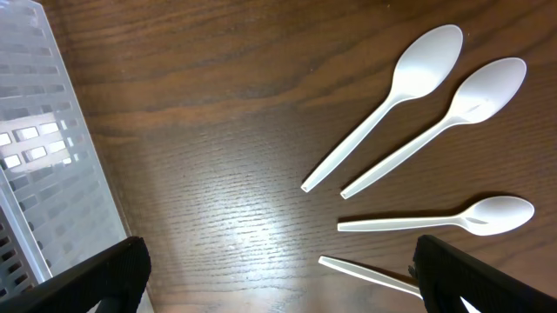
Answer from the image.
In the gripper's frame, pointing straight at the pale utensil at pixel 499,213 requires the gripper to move down.
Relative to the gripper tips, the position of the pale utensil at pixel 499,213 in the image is higher.
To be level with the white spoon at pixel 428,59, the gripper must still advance 0.146m.
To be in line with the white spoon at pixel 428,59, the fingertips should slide 0.111m to the right.
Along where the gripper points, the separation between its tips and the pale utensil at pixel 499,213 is 0.127m.
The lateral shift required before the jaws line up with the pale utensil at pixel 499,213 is 0.191m to the right.
